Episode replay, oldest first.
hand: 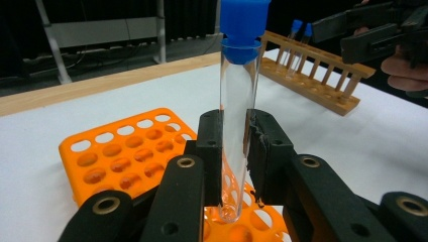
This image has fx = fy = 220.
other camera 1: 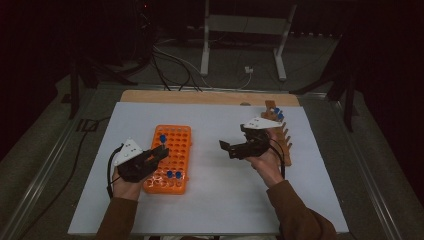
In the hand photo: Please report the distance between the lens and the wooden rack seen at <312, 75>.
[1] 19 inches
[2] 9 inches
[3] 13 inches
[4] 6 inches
[1] 19 inches
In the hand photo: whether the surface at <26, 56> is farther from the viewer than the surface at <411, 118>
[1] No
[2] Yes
[2] Yes
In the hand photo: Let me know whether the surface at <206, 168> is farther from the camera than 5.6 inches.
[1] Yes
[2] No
[2] No
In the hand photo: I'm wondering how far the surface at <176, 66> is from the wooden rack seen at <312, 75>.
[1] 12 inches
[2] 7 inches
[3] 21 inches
[1] 12 inches
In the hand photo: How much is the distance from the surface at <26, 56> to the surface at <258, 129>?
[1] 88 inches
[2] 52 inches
[1] 88 inches
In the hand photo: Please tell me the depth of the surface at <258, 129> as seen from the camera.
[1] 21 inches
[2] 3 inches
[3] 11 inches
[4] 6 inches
[2] 3 inches
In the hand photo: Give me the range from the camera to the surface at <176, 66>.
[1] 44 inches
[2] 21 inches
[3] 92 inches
[2] 21 inches
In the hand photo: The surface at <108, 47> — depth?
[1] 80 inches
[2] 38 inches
[1] 80 inches
